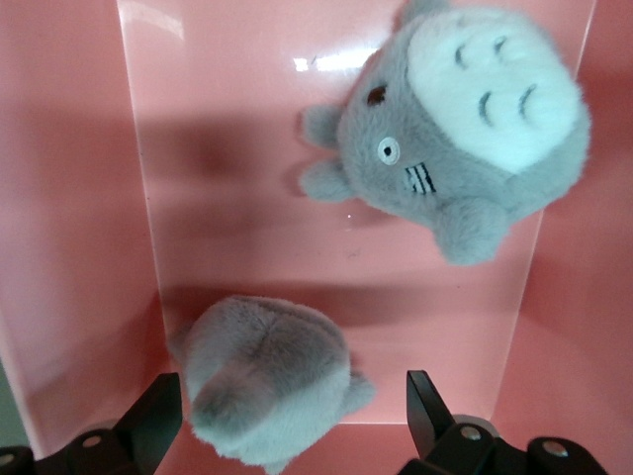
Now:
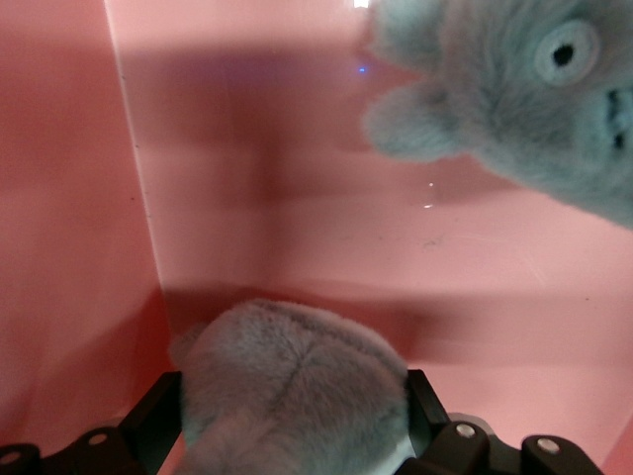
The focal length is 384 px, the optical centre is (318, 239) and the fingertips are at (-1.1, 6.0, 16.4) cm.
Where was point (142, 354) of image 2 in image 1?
[147, 346]
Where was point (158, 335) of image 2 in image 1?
[157, 332]
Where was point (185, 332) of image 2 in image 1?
[178, 328]
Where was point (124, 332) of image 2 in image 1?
[135, 326]
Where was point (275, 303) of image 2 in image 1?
[247, 297]
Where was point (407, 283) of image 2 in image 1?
[339, 281]
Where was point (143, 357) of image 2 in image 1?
[147, 348]
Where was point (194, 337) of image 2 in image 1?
[186, 330]
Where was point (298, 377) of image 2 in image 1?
[267, 339]
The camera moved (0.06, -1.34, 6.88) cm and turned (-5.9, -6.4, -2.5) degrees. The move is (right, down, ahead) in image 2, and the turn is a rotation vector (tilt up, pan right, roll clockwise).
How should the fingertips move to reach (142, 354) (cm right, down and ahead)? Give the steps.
Same point in image 1: (147, 346)
Lens distortion: small
Without the rotation = (147, 346) rotated by (5.9, 6.4, 2.5) degrees = (196, 295)
Disparity in y = 295 - 354 = -59 px
Pixels from centre = 295 - 239 = 56 px
Depth = (focal length * move down - pixels from centre * move ahead) / disparity = (384 * (-1.34) - 56 * 6.88) / (-59) = (-514.56 - 385.28) / (-59) = -899.84 / (-59) = 15.3 cm
Right of the camera = (x - centre x) * depth / focal length = (142 - 318) * 15.3 / 384 = -7.0 cm
Down from the camera = (y - centre y) * depth / focal length = (354 - 239) * 15.3 / 384 = 4.6 cm
Offset = (right, down, depth) - fingertips = (-7.0, 4.6, 15.3) - (-1.1, 6.0, 16.4) = (-5.9, -1.4, -1.1) cm
Would closing now pinch that exact spot? no
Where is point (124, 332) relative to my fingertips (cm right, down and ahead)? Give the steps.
Same point in image 1: (135, 326)
Lens distortion: small
Without the rotation = (135, 326) rotated by (5.9, 6.4, 2.5) degrees = (185, 276)
Disparity in x = 185 - 124 = 61 px
Pixels from centre = 185 - 318 = -133 px
Depth = (focal length * move right - pixels from centre * move ahead) / disparity = (384 * 0.06 - (-133) * 6.88) / 61 = (23.04 - (-915.04)) / 61 = 938.08 / 61 = 15.4 cm
Right of the camera = (x - centre x) * depth / focal length = (124 - 318) * 15.4 / 384 = -7.8 cm
Down from the camera = (y - centre y) * depth / focal length = (332 - 239) * 15.4 / 384 = 3.7 cm
Offset = (right, down, depth) - fingertips = (-7.8, 3.7, 15.4) - (-1.1, 6.0, 16.4) = (-6.7, -2.3, -1.0) cm
Would closing now pinch that exact spot? no
